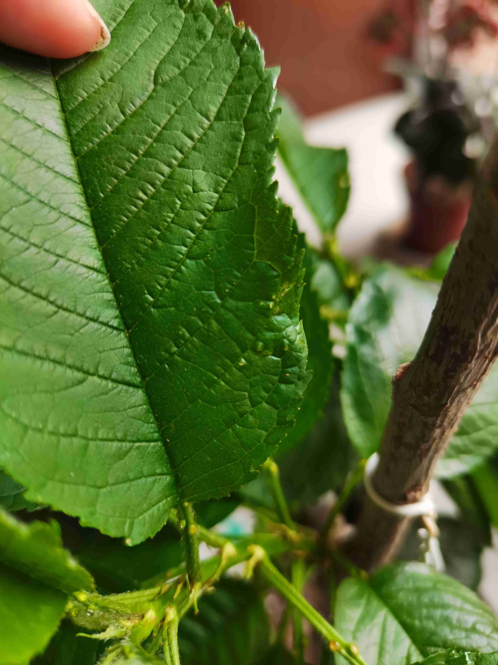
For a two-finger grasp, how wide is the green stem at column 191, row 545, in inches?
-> 0.1 in
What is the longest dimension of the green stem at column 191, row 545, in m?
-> 0.015 m
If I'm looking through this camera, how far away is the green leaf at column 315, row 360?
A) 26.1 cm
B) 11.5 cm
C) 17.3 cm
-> C)
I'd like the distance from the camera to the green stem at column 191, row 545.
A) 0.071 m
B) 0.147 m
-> B)
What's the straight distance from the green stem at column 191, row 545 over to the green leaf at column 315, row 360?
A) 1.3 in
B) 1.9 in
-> B)
